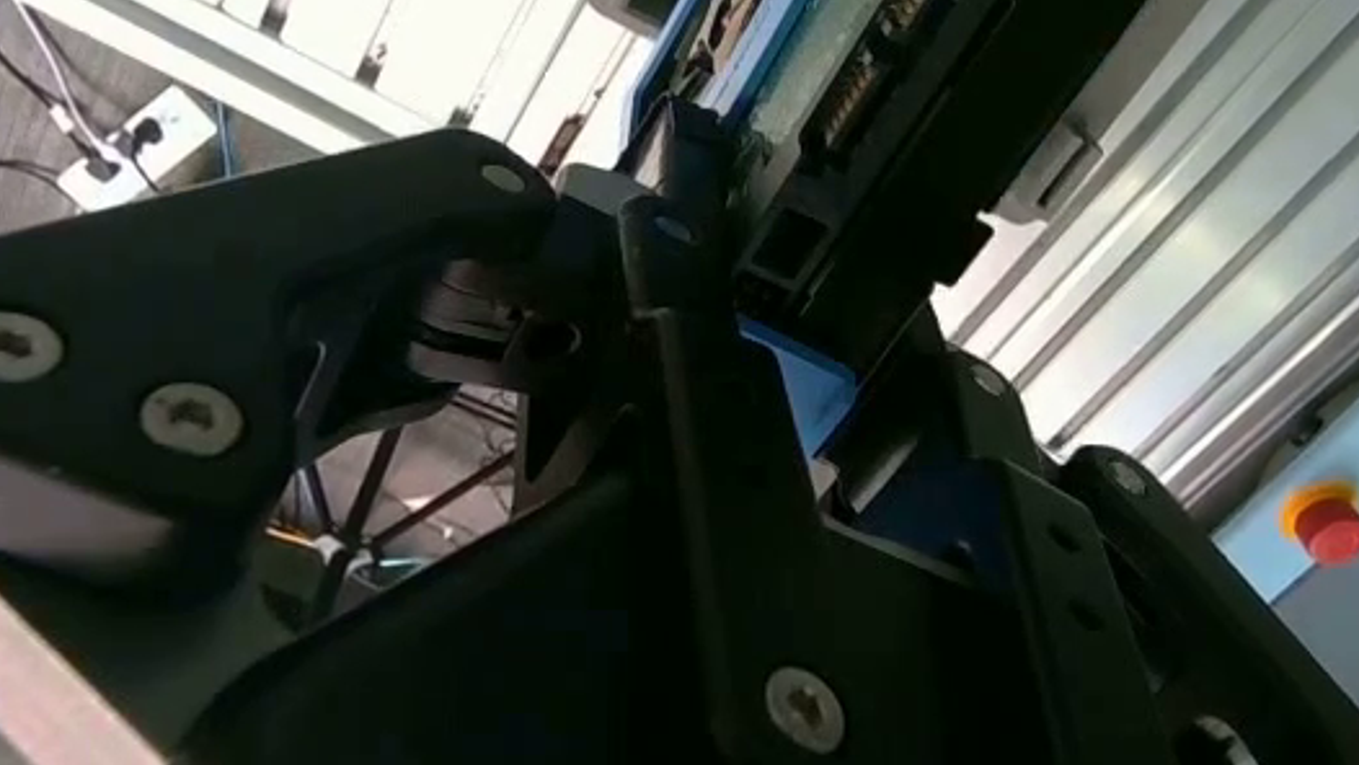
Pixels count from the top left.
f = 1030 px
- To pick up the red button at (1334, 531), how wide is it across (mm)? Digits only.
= 31
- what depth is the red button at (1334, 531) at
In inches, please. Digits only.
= 17.8
